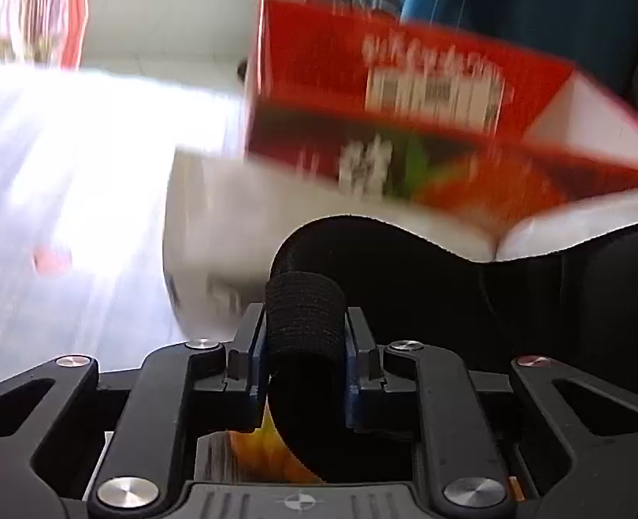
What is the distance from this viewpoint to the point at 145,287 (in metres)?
0.34

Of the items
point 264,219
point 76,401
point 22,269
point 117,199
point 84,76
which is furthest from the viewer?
point 84,76

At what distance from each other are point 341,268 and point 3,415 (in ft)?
0.34

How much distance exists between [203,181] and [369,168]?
0.09 metres

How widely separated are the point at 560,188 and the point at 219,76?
6.021 ft

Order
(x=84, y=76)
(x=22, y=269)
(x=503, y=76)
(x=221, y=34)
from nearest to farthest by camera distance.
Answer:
(x=22, y=269)
(x=503, y=76)
(x=84, y=76)
(x=221, y=34)

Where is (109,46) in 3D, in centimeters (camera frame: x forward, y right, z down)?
(192.3, -75.2, -74.8)

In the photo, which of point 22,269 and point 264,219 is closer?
point 264,219

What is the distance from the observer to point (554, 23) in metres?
0.60

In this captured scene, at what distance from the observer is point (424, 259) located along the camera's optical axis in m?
0.17

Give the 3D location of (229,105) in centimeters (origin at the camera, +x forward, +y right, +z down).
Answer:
(57.6, -9.0, -15.4)

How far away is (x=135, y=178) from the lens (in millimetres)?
425

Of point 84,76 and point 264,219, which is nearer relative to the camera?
point 264,219

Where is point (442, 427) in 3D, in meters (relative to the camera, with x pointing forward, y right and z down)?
(0.081, 0.017, 0.024)

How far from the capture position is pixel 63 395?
0.09m

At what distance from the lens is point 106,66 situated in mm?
1865

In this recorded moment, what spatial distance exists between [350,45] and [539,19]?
0.883 feet

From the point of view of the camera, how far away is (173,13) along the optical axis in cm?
194.6

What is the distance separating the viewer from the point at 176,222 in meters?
0.27

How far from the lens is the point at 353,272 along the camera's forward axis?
169mm

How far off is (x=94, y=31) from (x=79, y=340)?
1902 mm

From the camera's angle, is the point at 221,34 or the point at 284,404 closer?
the point at 284,404

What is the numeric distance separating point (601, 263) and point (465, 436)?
138mm
